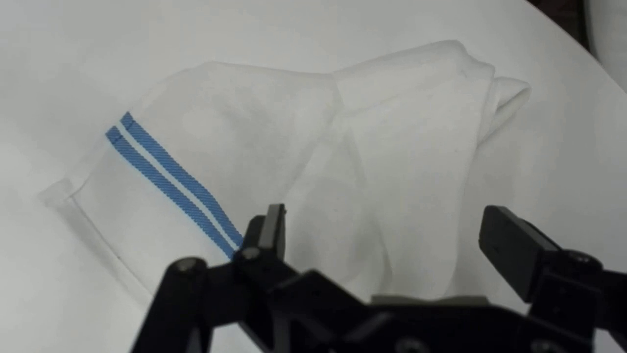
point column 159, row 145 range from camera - 24.5 cm
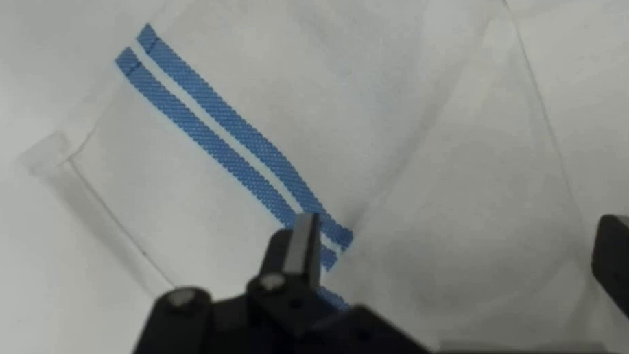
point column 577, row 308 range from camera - 16.0 cm
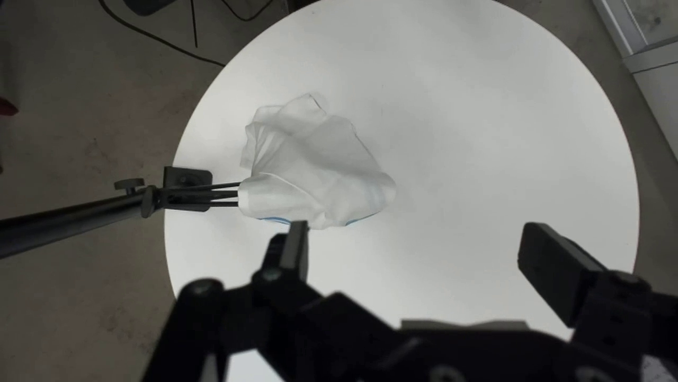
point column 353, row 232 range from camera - 74.2 cm
